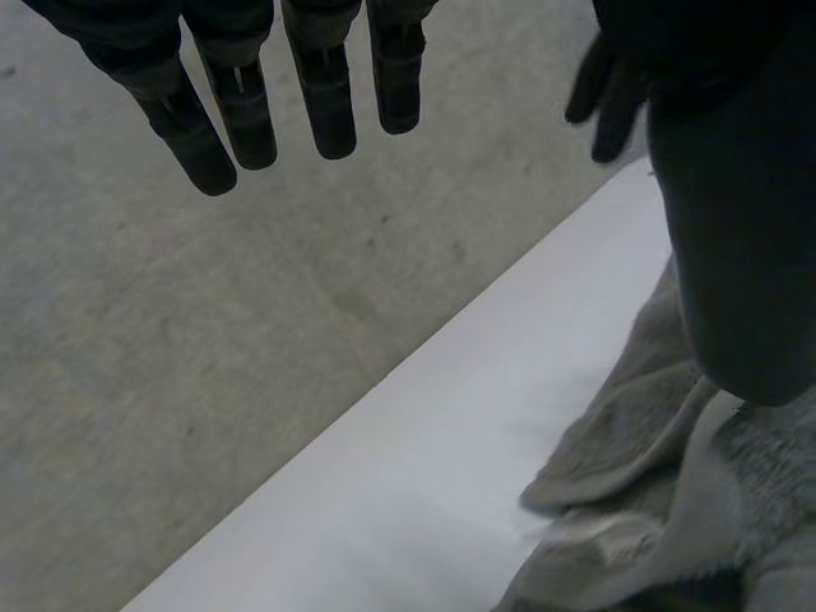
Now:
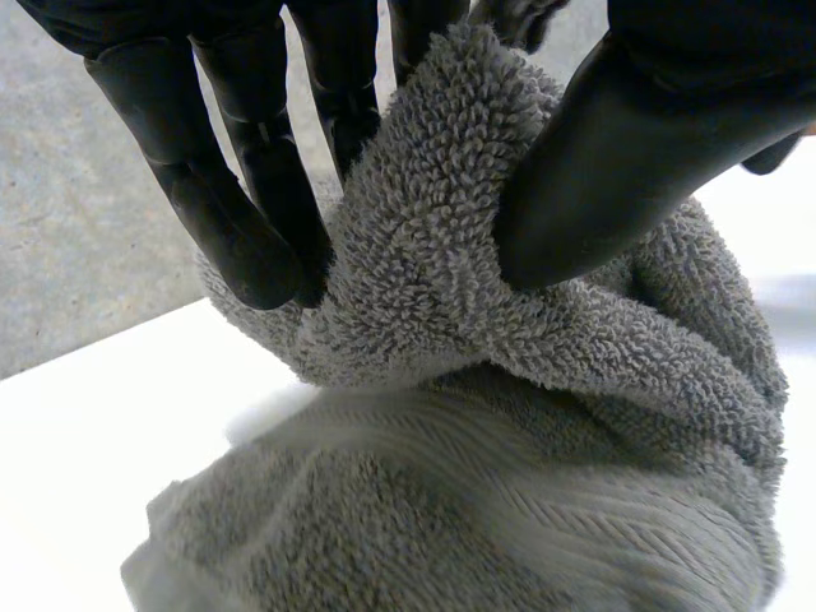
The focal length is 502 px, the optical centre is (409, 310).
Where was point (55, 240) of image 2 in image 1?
[229, 380]
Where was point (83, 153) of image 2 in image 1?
[234, 295]
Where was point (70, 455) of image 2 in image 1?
[348, 589]
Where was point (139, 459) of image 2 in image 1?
[429, 579]
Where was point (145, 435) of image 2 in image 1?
[415, 552]
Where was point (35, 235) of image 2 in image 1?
[212, 381]
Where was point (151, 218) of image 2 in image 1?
[300, 335]
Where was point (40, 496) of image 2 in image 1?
out of view
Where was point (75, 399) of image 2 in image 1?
[308, 529]
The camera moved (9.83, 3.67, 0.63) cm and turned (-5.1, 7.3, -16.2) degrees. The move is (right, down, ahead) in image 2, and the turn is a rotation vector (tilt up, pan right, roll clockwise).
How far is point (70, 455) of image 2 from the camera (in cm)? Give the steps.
Same point in image 1: (348, 589)
Lens distortion: small
With the camera's turn undone = (348, 589) rotated by (5.1, -7.3, 16.2) degrees = (217, 505)
Parallax in x = 217 - 70 = 147 px
Pixels from centre = 217 - 409 = -192 px
Depth = (focal length · move right - pixels from centre · move ahead) / parallax = (502 · 9.83 - (-192) · 0.63) / 147 = (4934.66 - (-120.96)) / 147 = 5055.62 / 147 = 34.4 cm
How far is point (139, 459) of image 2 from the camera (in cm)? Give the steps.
Same point in image 1: (429, 579)
Lens distortion: small
With the camera's turn undone = (429, 579) rotated by (5.1, -7.3, 16.2) degrees = (299, 514)
Parallax in x = 299 - 139 = 160 px
Pixels from centre = 299 - 409 = -110 px
Depth = (focal length · move right - pixels from centre · move ahead) / parallax = (502 · 9.83 - (-110) · 0.63) / 160 = (4934.66 - (-69.3)) / 160 = 5003.96 / 160 = 31.3 cm
